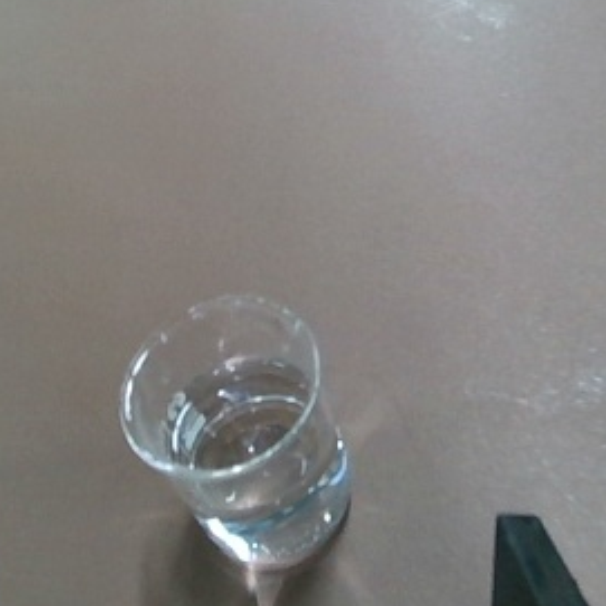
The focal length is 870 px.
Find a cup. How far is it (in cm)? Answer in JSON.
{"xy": [238, 428], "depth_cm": 24.3}
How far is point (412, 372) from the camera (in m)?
0.258
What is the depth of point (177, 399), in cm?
24.0
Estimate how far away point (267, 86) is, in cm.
36.7
